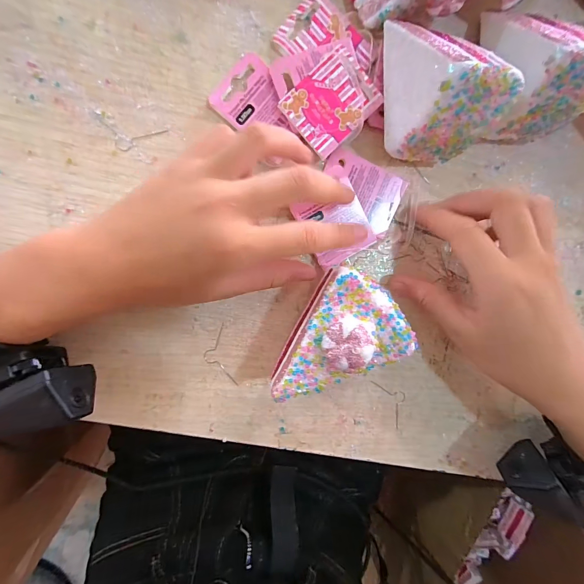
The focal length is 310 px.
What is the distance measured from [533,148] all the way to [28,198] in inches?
13.99

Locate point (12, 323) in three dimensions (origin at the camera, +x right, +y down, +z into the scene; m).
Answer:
(-0.135, 0.015, 0.150)

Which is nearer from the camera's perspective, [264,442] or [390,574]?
[264,442]

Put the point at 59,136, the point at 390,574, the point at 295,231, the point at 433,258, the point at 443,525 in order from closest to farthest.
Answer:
the point at 295,231, the point at 59,136, the point at 433,258, the point at 443,525, the point at 390,574

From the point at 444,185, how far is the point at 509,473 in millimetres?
210

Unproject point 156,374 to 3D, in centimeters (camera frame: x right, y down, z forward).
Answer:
(-9.2, 5.6, 21.0)

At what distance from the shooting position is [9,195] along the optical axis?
0.621ft

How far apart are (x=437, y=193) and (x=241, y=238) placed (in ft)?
0.561

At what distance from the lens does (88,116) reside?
7.59 inches

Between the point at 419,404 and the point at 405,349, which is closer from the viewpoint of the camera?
the point at 405,349

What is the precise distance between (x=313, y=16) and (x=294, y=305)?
0.629ft

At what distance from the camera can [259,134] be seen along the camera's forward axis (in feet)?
0.502

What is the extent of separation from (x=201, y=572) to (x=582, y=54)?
43.6 centimetres

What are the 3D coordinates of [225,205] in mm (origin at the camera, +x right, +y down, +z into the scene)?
(-32, -42, 150)

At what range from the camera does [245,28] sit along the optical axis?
20.2 cm

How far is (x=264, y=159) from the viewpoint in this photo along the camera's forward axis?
160 mm

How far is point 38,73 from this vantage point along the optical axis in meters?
0.186

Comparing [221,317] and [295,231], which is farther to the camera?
[221,317]

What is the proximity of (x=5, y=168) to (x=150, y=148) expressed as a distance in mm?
85

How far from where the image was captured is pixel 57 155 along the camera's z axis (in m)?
0.191

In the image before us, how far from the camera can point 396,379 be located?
0.237 m

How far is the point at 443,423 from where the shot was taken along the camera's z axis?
0.807ft

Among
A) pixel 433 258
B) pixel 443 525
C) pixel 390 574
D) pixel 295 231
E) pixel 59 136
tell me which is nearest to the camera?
pixel 295 231
